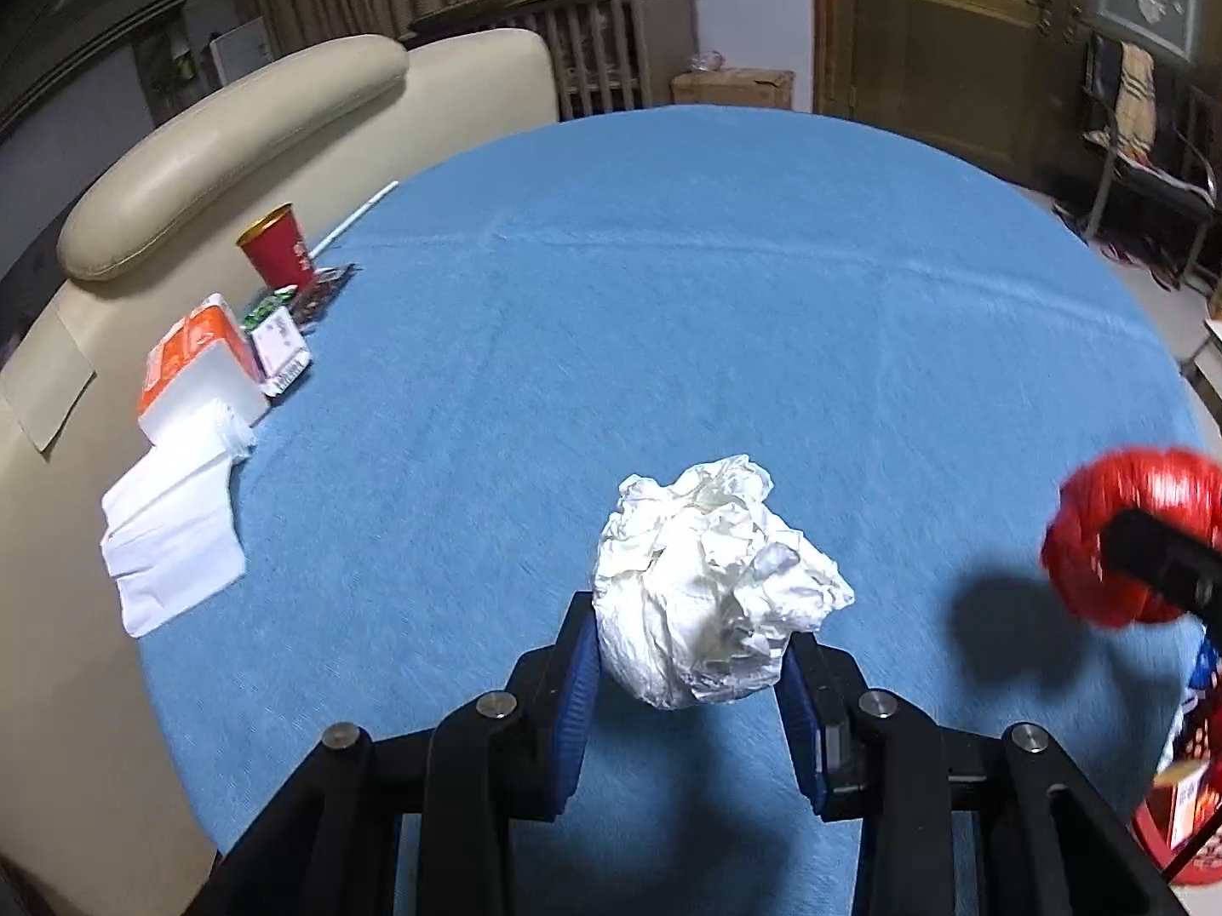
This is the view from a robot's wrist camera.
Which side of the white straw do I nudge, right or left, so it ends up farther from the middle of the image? right
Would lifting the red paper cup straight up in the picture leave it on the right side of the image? no
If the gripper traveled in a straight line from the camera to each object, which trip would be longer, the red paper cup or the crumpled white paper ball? the red paper cup
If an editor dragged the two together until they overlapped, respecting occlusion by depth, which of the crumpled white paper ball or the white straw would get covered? the white straw
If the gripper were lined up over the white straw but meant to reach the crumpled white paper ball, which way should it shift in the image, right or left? right
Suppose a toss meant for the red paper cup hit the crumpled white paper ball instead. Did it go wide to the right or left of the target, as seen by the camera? right
